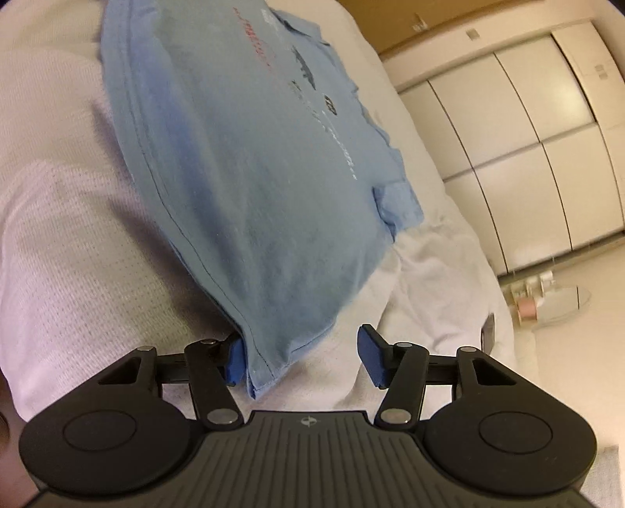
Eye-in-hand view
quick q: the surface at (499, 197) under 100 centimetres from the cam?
no
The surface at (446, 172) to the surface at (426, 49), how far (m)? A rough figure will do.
Somewhere around 0.93 metres.
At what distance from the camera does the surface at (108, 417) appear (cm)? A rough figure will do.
Around 5 centimetres.
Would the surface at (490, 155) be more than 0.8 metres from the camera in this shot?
yes
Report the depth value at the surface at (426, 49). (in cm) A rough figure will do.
Depth: 149 centimetres.
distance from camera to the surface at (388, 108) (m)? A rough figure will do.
Roughly 0.64 metres from the viewpoint.
